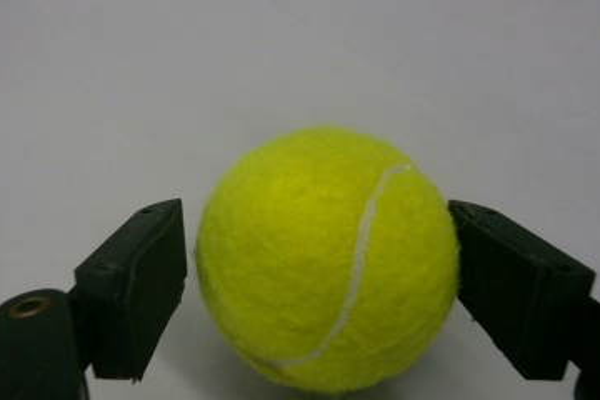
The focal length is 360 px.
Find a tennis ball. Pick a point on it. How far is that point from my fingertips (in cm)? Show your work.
Where the fingertips would meet: at (311, 220), depth ≈ 11.2 cm
Tennis ball: at (325, 254), depth ≈ 5.9 cm
Forward = object depth - fingertip depth = 5.9 - 11.2 = -5.3 cm
Right of the fingertips ≈ -0.2 cm
Down from the fingertips ≈ 0.2 cm
Straight-line distance = sqrt(forward^2 + right^2 + down^2) = sqrt((-5.3)^2 + (-0.2)^2 + 0.2^2) = 5.3 cm
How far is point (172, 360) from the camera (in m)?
0.117
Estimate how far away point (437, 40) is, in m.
0.183
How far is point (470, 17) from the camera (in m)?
0.191
